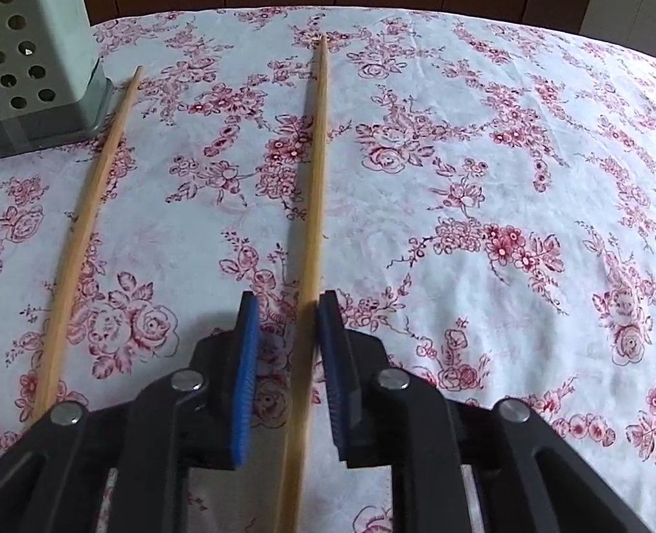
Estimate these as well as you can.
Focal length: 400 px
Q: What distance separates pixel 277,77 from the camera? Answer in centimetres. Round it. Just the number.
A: 21
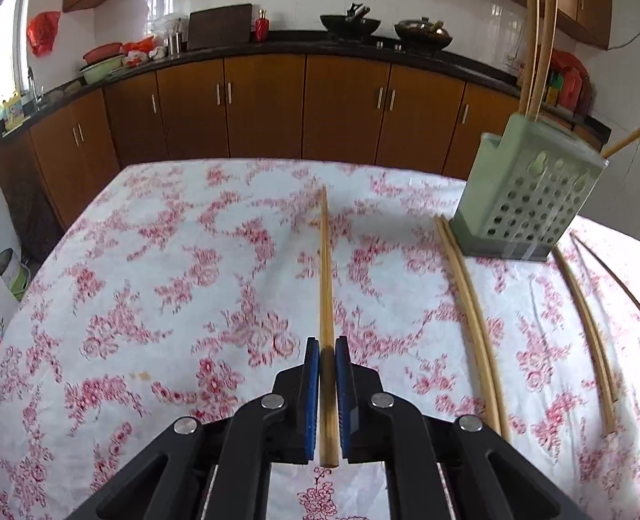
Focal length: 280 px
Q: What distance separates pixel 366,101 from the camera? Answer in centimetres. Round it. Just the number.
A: 116
